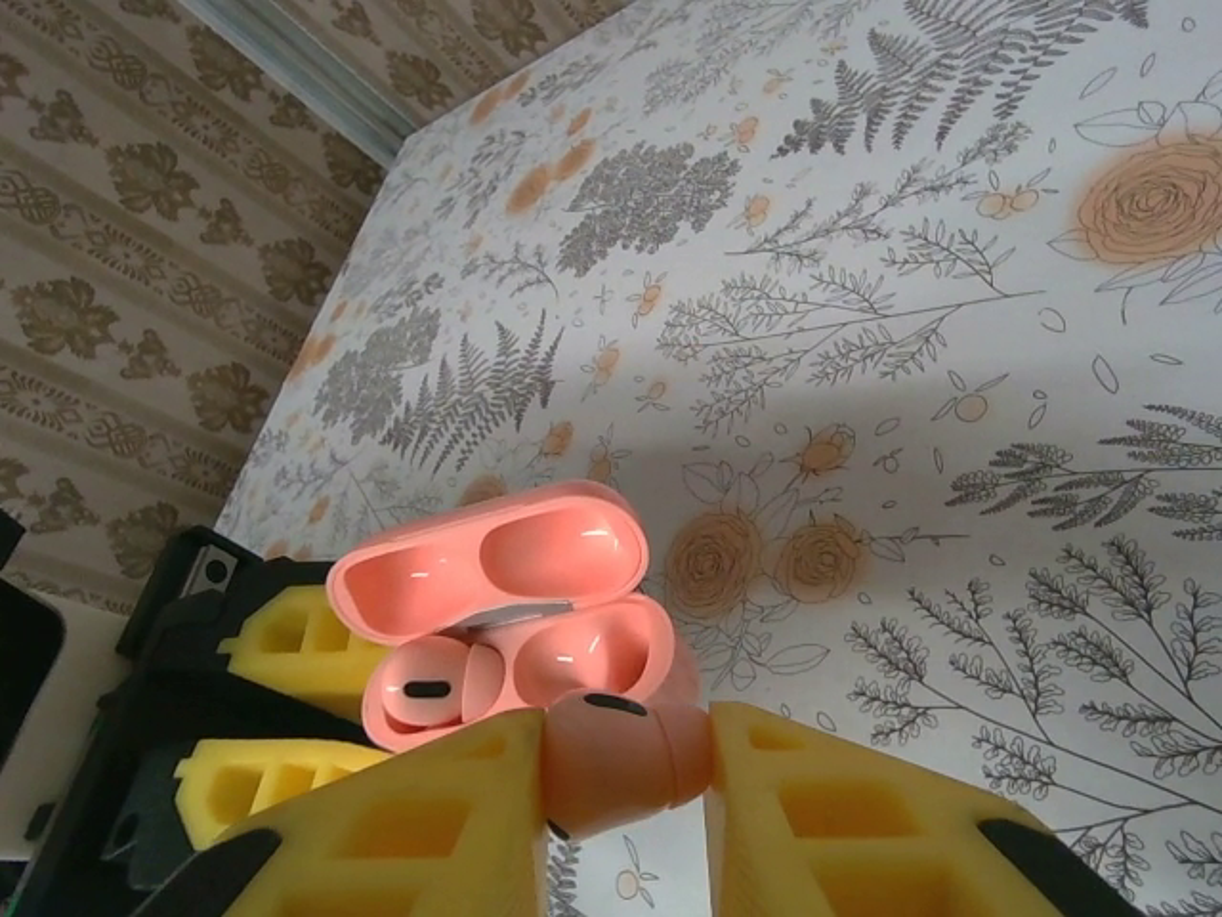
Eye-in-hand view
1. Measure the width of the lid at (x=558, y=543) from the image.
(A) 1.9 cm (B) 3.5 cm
(A) 1.9 cm
